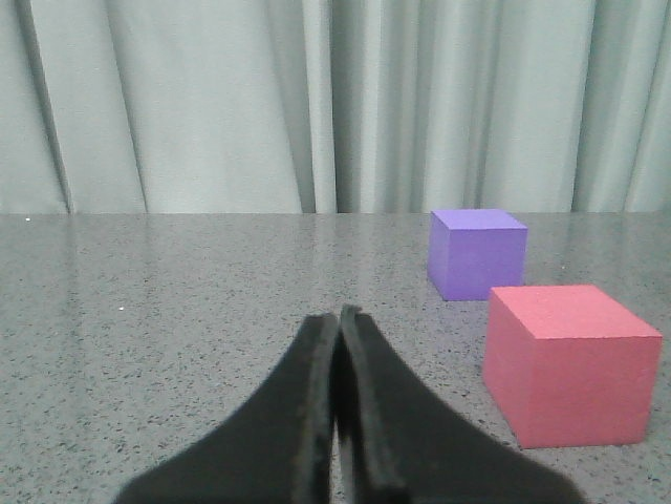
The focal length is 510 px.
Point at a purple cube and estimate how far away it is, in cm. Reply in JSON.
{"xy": [478, 253], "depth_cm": 39.6}
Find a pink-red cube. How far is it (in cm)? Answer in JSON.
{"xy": [569, 361], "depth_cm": 23.6}
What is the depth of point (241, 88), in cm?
62.2
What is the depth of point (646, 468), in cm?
23.5
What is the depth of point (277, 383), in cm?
8.1
